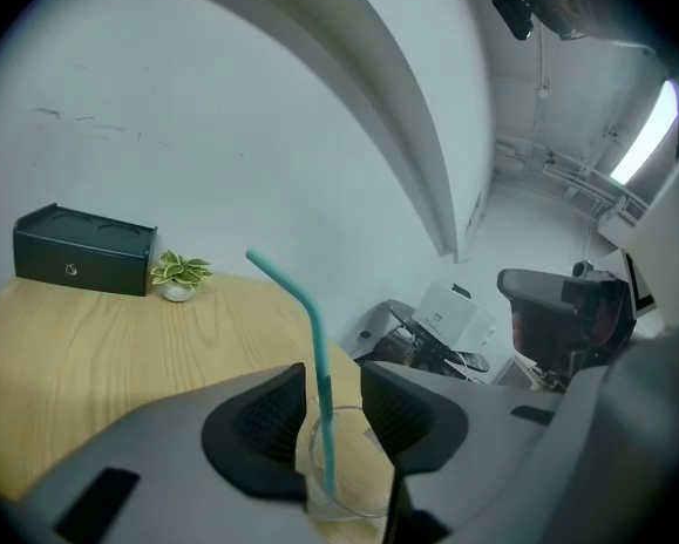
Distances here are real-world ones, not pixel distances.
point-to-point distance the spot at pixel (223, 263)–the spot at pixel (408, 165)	89cm.
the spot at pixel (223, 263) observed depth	41cm.
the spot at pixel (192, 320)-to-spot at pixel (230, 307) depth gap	9cm.
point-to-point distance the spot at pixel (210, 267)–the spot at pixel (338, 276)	50cm.
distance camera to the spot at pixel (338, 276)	77cm.
